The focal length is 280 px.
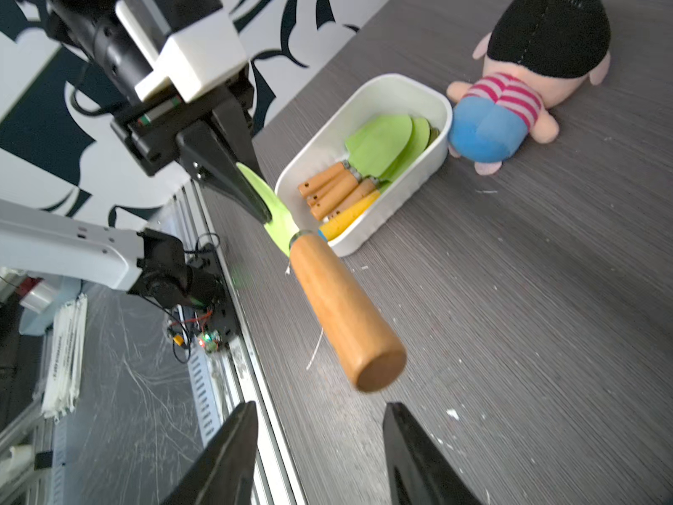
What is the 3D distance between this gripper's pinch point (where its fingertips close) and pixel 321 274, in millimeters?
53

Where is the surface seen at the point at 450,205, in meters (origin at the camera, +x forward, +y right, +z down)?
(0.366, 0.144, -0.056)

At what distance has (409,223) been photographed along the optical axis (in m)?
0.384

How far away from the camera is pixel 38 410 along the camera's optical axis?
589mm

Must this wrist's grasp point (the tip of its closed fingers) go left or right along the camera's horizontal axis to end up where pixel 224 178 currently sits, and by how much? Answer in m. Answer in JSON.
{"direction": "left", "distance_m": 0.075}

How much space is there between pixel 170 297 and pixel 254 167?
0.293 metres

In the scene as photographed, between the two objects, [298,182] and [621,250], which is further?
[298,182]

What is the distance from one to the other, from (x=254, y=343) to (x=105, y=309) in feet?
1.570

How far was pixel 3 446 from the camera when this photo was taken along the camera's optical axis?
594 mm

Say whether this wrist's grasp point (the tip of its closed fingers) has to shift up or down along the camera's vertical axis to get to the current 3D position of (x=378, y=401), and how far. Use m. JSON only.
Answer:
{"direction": "down", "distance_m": 0.107}

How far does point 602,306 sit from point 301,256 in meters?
0.295

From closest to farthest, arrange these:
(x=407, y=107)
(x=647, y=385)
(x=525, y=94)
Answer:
(x=647, y=385)
(x=525, y=94)
(x=407, y=107)

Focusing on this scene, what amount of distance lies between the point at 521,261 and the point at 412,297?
0.397 ft

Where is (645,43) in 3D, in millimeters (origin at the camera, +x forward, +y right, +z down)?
(336, 349, -220)

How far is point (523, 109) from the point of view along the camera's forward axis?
306 mm

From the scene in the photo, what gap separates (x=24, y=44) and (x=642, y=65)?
0.828 metres

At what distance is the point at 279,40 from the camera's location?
22.91 inches

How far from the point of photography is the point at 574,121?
33.8 cm

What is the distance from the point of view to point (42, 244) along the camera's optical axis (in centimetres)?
29.4

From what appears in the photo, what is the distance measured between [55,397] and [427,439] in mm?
822

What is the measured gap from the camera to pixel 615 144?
31.2 centimetres

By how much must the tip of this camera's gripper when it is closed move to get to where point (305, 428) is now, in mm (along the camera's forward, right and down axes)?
(255, -37, 153)

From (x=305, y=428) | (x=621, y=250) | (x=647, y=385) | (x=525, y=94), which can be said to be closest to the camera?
(x=647, y=385)

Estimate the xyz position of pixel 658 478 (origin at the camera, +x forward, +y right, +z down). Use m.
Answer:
(0.221, 0.241, 0.158)

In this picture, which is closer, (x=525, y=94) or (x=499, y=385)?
(x=499, y=385)

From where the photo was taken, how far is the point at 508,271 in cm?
31.2

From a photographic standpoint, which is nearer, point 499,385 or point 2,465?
point 499,385
